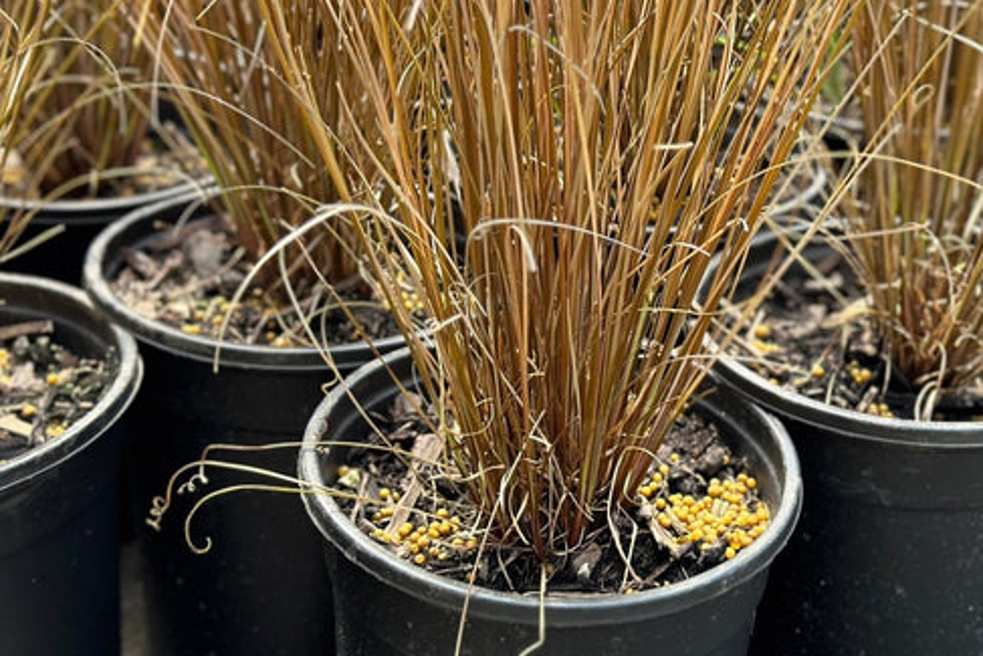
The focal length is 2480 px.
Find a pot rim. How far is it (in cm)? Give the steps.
Pixel: (527, 602)
Edges: (309, 517), (786, 541)
Span in the image = sqrt((786 - 309)^2 + (541 - 517)^2) = 478 px
True span: about 15.5 cm
Depth = focal length * true span / span in the image = 2480 * 15.5 / 478 = 80.4 cm
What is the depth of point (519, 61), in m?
0.79
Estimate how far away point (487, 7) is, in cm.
76.6
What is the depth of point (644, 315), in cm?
82.7
